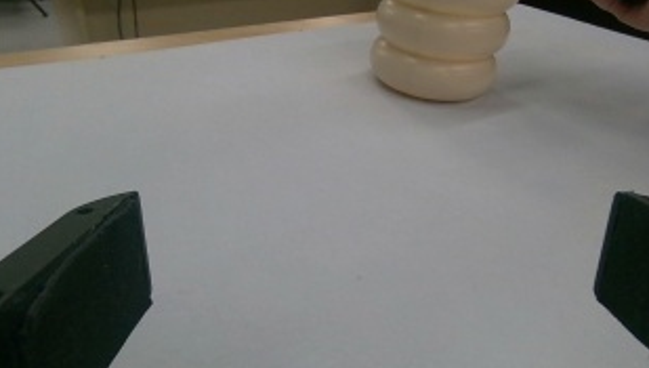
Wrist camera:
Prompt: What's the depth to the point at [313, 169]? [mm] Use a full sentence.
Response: The camera sees the point at [313, 169] at a depth of 267 mm.

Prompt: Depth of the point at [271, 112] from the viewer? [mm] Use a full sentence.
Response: The distance from the camera to the point at [271, 112] comes out to 324 mm.

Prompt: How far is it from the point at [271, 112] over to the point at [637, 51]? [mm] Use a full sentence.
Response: The point at [271, 112] and the point at [637, 51] sit about 452 mm from each other.

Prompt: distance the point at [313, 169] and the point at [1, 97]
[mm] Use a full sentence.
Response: The estimated distance from the point at [1, 97] to the point at [313, 169] is 223 mm.

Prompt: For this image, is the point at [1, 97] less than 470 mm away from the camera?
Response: yes

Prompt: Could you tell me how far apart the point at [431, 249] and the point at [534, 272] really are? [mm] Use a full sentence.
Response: The distance separating the point at [431, 249] and the point at [534, 272] is roughly 48 mm.

